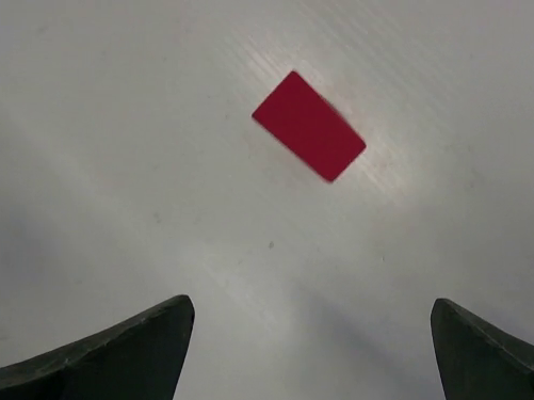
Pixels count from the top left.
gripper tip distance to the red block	0.110 m
